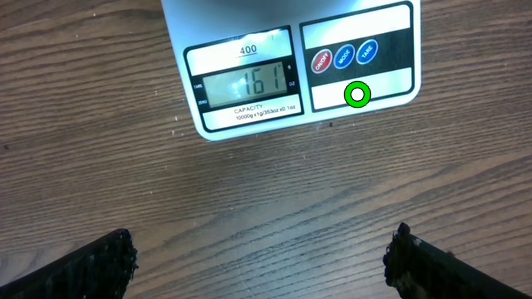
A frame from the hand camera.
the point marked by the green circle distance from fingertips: 123 mm.
